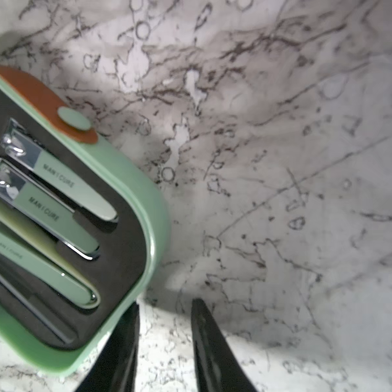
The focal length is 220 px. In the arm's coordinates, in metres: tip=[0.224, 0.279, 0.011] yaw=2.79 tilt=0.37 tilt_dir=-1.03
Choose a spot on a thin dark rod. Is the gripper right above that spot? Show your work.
Thin dark rod: at (6, 282)
Spot straight below the gripper: (170, 310)
Gap right in the picture ≈ -0.078 m
Gap up in the picture ≈ 0.007 m
Picture right, in the arm's axes = (cos(yaw), sin(yaw)) = (cos(2.79), sin(2.79)) = (-0.939, 0.344)
Picture up, in the arm's axes = (-sin(yaw), cos(yaw)) = (-0.344, -0.939)
Move = gap right × picture right + gap up × picture up = -0.078 × (-0.939, 0.344) + 0.007 × (-0.344, -0.939) = (0.071, -0.033) m
Goal = tip + move = (0.224, 0.279) + (0.071, -0.033) = (0.295, 0.246) m
Length of the move = √(0.071² + (-0.033)²) = 0.078 m
Lined up (within 0.02 m)? 0.078 ≥ 0.02, so no
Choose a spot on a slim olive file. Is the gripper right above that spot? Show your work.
Slim olive file: at (13, 217)
Spot straight below the gripper: (170, 310)
Gap right in the picture ≈ -0.065 m
Gap up in the picture ≈ 0.039 m
Picture right, in the arm's axes = (cos(yaw), sin(yaw)) = (cos(2.79), sin(2.79)) = (-0.939, 0.344)
Picture up, in the arm's axes = (-sin(yaw), cos(yaw)) = (-0.344, -0.939)
Move = gap right × picture right + gap up × picture up = -0.065 × (-0.939, 0.344) + 0.039 × (-0.344, -0.939) = (0.048, -0.059) m
Goal = tip + move = (0.224, 0.279) + (0.048, -0.059) = (0.272, 0.220) m
Length of the move = √(0.048² + (-0.059)²) = 0.076 m
Lined up (within 0.02 m)? 0.076 ≥ 0.02, so no
